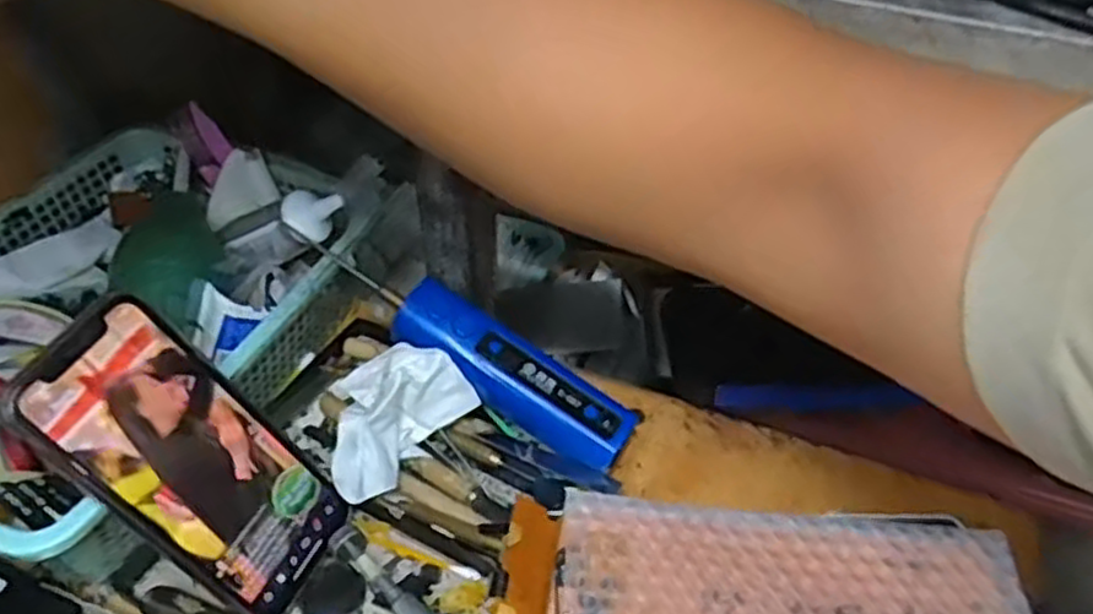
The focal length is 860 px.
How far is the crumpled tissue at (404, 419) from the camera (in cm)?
42.7
